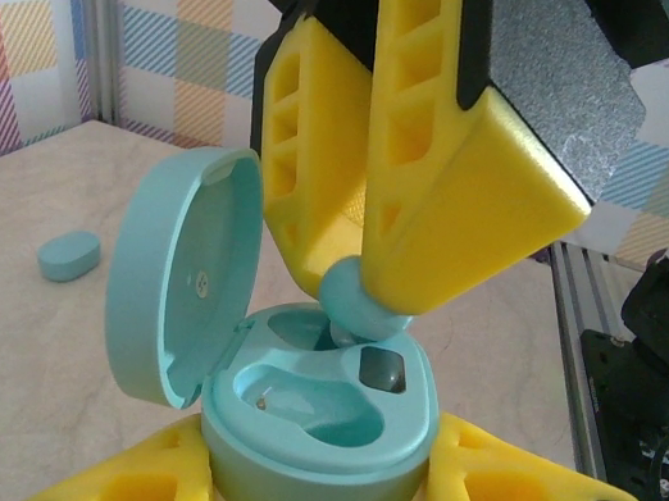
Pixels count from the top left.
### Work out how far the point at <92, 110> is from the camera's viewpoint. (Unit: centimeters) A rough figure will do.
approx. 81 cm

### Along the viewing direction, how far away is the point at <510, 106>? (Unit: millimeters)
approx. 75 mm

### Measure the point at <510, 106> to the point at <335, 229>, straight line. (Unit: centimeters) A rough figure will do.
approx. 5 cm

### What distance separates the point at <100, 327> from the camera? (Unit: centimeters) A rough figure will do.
approx. 42 cm

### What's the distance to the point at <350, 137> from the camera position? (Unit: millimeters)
approx. 114 mm

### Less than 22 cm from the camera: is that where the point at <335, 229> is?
yes

